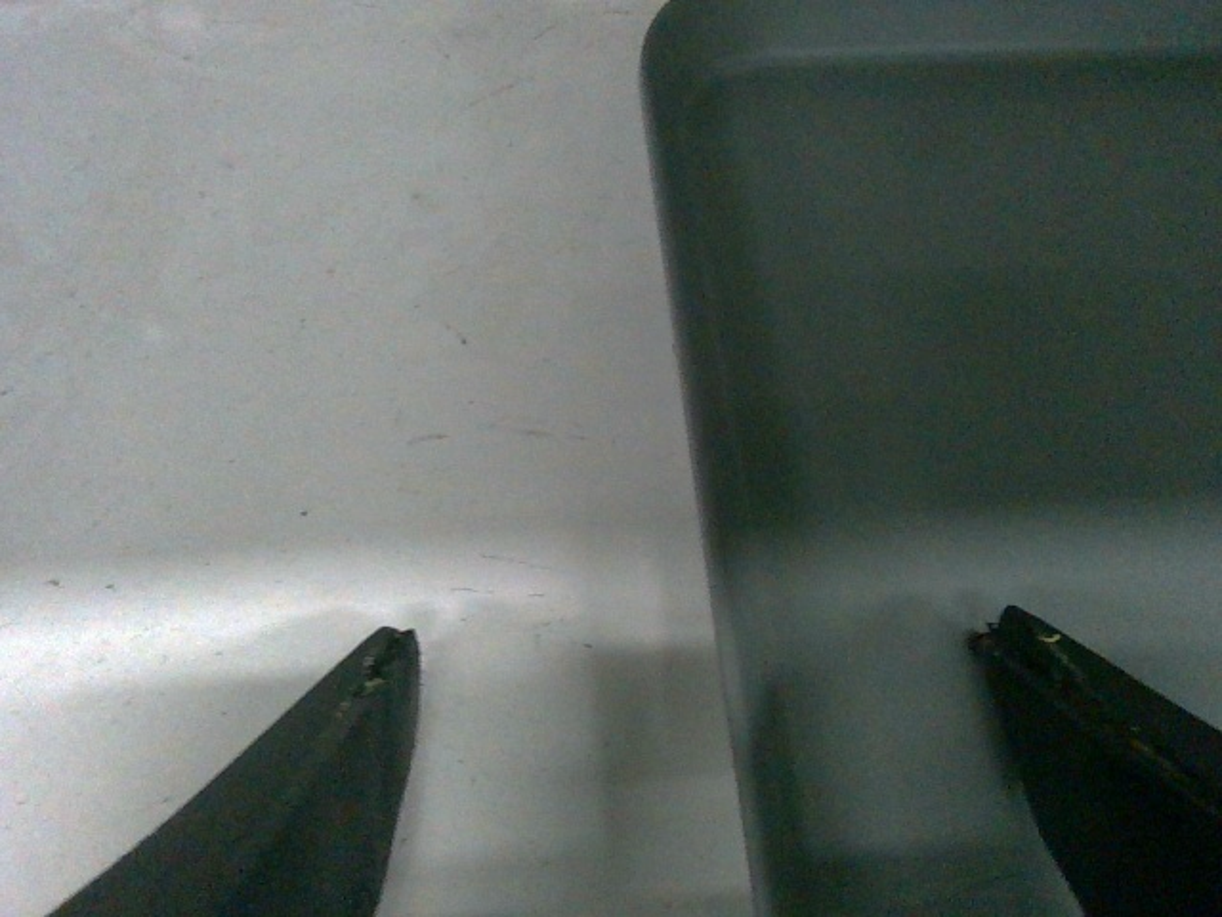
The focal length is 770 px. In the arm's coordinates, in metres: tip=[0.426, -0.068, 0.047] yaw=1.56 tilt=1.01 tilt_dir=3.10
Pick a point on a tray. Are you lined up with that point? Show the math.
Tray: pixel (955, 383)
Spot straight below the gripper: (685, 661)
Error right in the image ≈ 0.048 m
Error up in the image ≈ 0.045 m
Image right, in the arm's axes = (cos(yaw), sin(yaw)) = (cos(1.56), sin(1.56)) = (0.011, 1.000)
Image up, in the arm's axes = (-sin(yaw), cos(yaw)) = (-1.000, 0.011)
Move = error right * image right + error up * image up = 0.048 * (0.011, 1.000) + 0.045 * (-1.000, 0.011) = (-0.044, 0.048) m
New position = tip + move = (0.426, -0.068) + (-0.044, 0.048) = (0.382, -0.020) m
Distance to move = sqrt((-0.044)^2 + 0.048^2) = 0.065 m
Lined up (within 0.02 m)? 0.065 >= 0.02, so no
